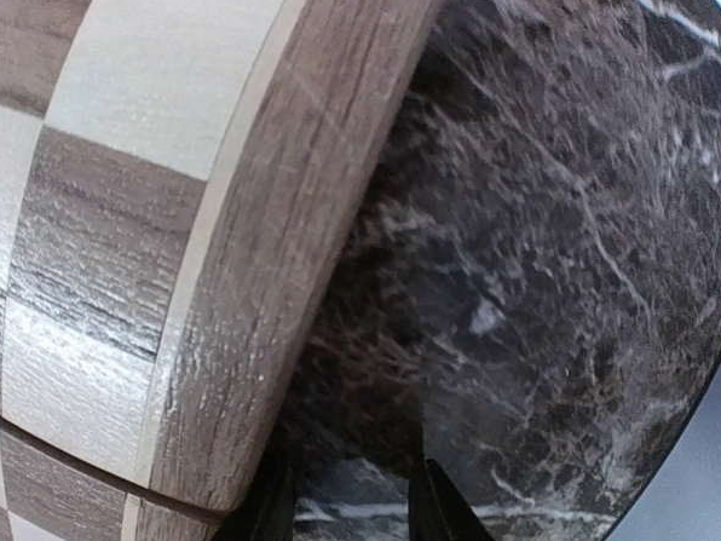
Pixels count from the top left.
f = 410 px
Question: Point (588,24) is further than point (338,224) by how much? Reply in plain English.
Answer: Around 2.0cm deeper.

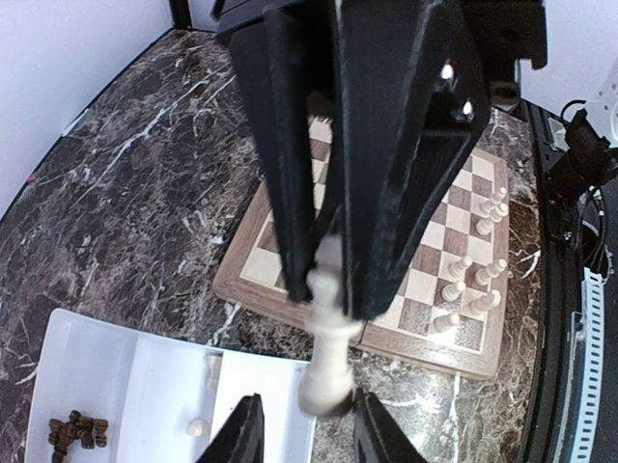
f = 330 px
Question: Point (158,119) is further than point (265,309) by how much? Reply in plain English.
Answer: Around 13.9cm deeper.

